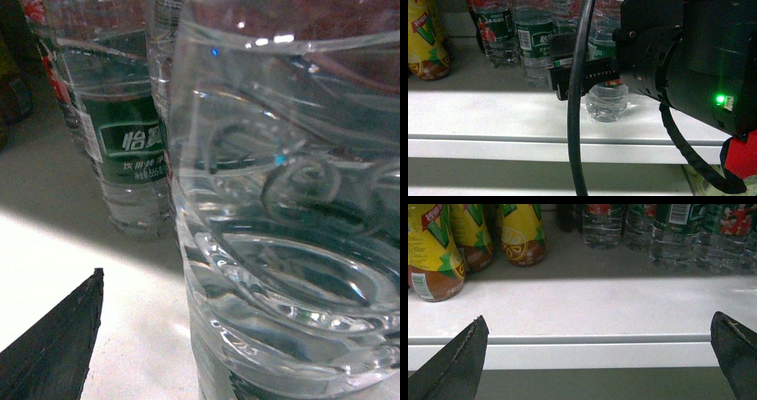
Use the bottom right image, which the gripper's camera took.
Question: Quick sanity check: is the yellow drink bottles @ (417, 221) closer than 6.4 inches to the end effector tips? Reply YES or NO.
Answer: NO

